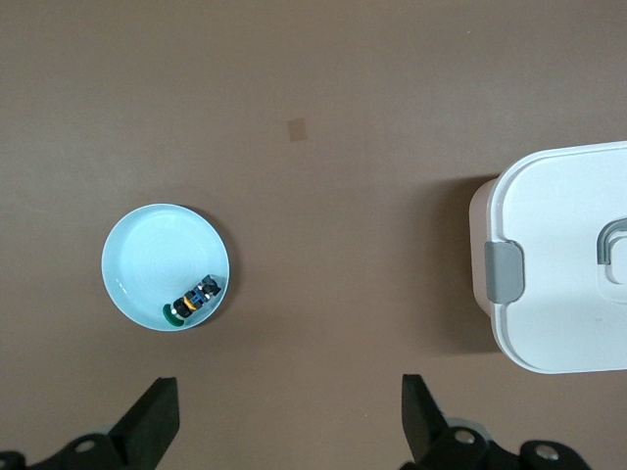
**Question:** which one closer to gripper, the light blue plate at (162,249) or the white container at (550,220)?
**Answer:** The white container.

